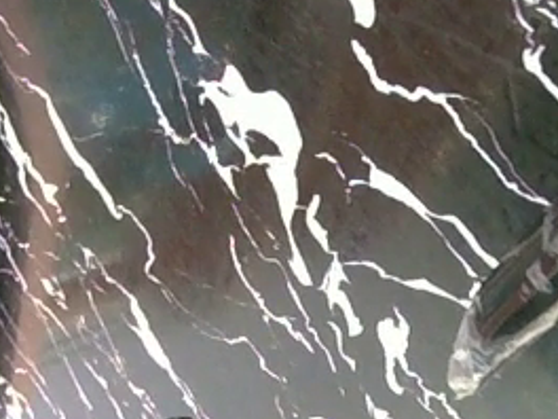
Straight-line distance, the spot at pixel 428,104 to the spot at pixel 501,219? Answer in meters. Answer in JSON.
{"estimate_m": 0.027}
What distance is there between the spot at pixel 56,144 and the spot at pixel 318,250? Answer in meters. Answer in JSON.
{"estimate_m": 0.142}
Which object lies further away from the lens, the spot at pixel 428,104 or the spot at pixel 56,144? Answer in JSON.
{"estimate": "spot at pixel 56,144"}
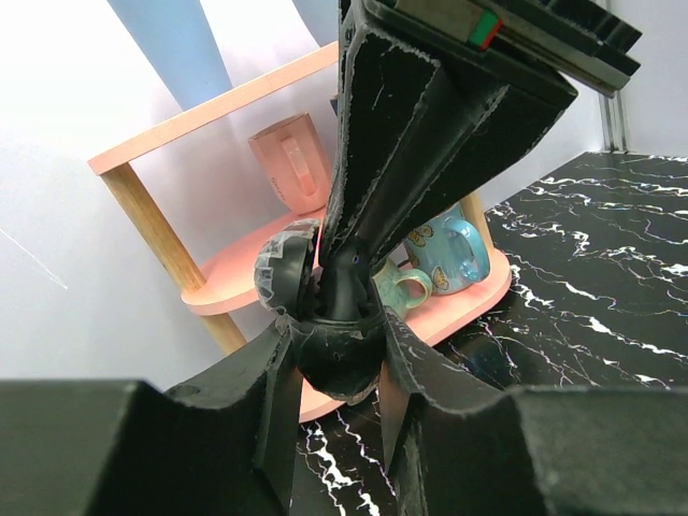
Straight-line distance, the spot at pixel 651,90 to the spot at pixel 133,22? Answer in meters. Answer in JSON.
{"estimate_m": 0.812}
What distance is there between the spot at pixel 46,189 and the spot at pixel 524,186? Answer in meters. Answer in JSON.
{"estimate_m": 0.774}
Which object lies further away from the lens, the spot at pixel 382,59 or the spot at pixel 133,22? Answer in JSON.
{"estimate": "spot at pixel 133,22"}
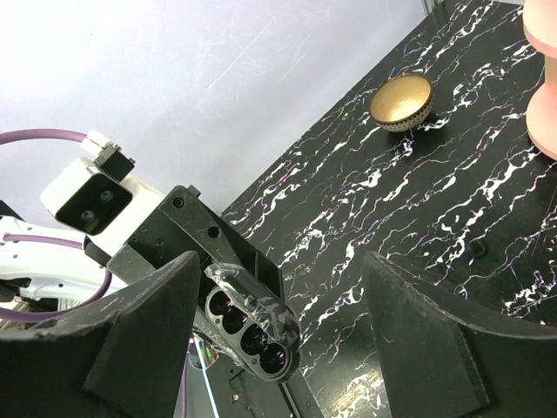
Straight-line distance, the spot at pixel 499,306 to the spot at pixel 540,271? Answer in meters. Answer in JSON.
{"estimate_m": 0.064}
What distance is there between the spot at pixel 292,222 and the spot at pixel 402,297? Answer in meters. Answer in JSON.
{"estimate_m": 0.579}
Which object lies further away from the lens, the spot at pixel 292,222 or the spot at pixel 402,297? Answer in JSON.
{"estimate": "spot at pixel 292,222"}
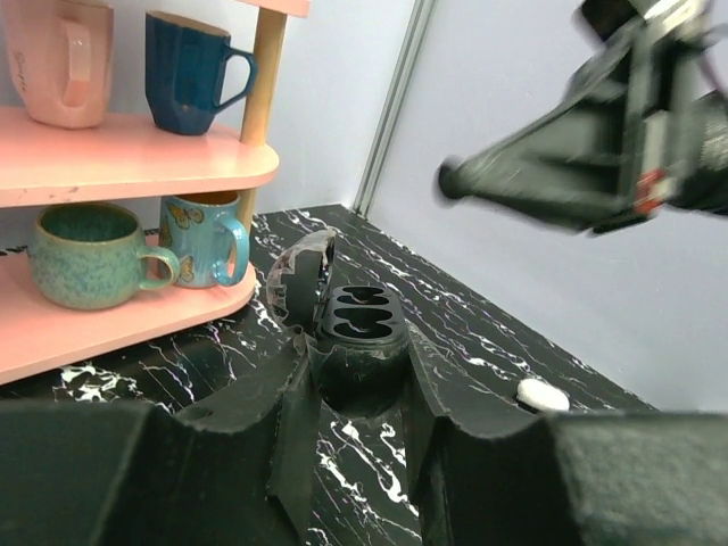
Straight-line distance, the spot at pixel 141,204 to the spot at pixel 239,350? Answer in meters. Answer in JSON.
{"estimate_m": 0.276}
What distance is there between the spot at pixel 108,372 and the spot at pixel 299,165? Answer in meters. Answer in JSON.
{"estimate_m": 0.525}
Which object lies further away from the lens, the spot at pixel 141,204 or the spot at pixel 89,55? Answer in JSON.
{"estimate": "spot at pixel 141,204"}
